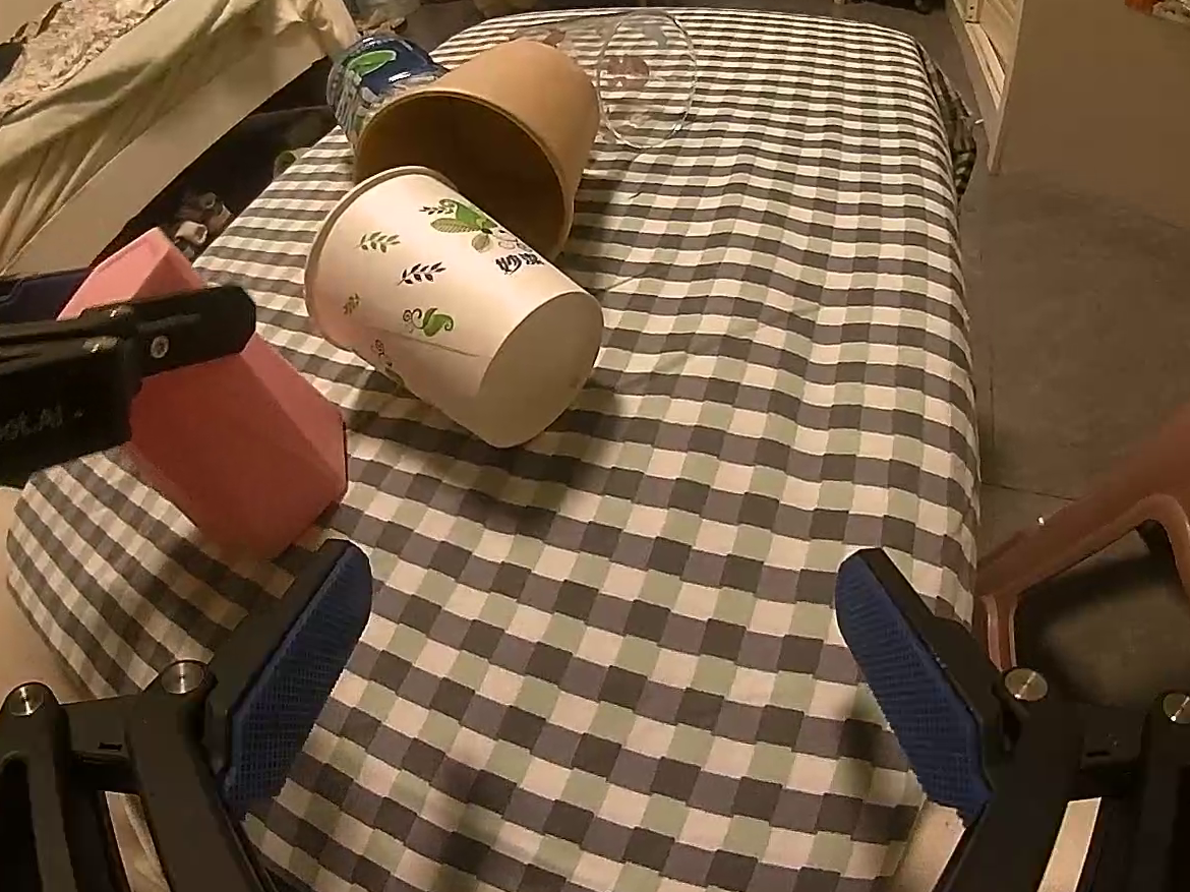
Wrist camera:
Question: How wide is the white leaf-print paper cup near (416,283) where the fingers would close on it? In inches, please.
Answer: 2.1 in.

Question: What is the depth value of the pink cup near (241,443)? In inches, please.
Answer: 6.1 in.

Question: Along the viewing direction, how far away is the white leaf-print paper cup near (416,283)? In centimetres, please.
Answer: 16.6 cm.

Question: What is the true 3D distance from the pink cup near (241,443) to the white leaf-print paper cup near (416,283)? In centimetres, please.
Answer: 6.8 cm.

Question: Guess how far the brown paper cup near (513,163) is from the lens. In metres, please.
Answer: 0.259 m.

